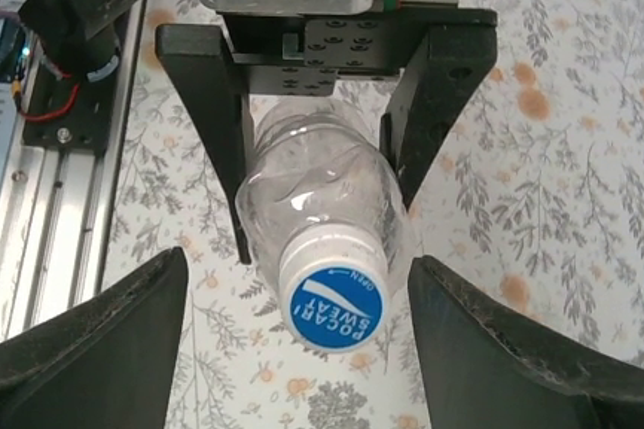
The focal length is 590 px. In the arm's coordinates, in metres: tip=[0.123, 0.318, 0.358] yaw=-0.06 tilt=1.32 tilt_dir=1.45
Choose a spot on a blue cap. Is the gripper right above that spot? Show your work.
Blue cap: pixel (333, 294)
Going straight down, the gripper lands at: (294, 268)
Gap right in the picture ~ 0.010 m
Gap up in the picture ~ -0.006 m
Picture right, in the arm's axes = (cos(yaw), sin(yaw)) = (cos(-0.06), sin(-0.06)) = (0.998, -0.060)
Picture up, in the arm's axes = (-sin(yaw), cos(yaw)) = (0.060, 0.998)
Move = gap right * picture right + gap up * picture up = 0.010 * (0.998, -0.060) + (-0.006) * (0.060, 0.998) = (0.010, -0.007) m
Target = tip + move = (0.123, 0.318) + (0.010, -0.007) = (0.133, 0.311) m
Distance to move = sqrt(0.010**2 + (-0.007)**2) = 0.012 m
Lined up (within 0.02 m)? 0.012 < 0.02, so yes
